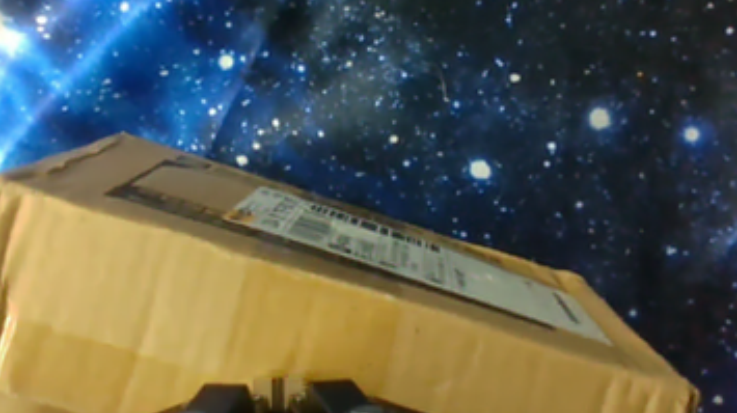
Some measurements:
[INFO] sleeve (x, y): can't see any sleeve
[INFO] the spot at pixel (x=131, y=150)-the box at (x=310, y=289) closer to camera: the box at (x=310, y=289)
[INFO] depth at the spot at pixel (x=358, y=152): 39.8 cm
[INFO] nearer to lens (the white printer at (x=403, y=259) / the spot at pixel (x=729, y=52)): not in frame
[INFO] distance from camera to the spot at pixel (x=735, y=158): 39.7 cm
